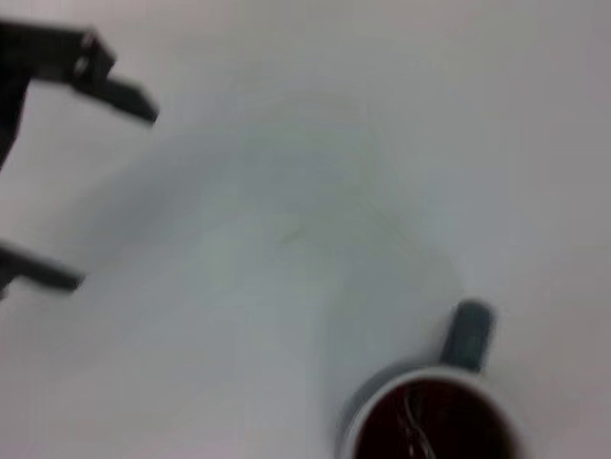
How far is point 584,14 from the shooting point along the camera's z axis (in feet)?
1.24

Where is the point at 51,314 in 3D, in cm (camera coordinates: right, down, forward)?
(-16.0, 5.1, 35.9)

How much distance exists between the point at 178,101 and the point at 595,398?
0.31 metres

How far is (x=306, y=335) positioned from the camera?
1.116 feet

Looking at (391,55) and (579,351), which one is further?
(391,55)

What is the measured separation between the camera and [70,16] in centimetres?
41.8

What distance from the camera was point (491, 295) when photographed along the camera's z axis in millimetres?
336

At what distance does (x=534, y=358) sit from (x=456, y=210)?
0.309 feet

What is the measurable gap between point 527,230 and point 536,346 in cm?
6.7

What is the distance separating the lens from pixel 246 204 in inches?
14.42

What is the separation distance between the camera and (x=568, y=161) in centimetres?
35.3

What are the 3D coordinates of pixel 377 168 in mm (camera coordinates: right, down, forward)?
(41, -39, 364)

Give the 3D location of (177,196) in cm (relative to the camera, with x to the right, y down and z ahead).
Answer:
(-8.7, -2.2, 37.2)

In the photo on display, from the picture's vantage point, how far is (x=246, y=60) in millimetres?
394

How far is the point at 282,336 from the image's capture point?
341 mm

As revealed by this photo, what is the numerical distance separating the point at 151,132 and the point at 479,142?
0.21 metres

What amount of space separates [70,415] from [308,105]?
238 mm

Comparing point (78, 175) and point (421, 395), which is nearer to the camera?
point (421, 395)

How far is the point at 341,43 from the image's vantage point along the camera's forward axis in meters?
0.39

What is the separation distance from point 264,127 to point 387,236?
0.11 m
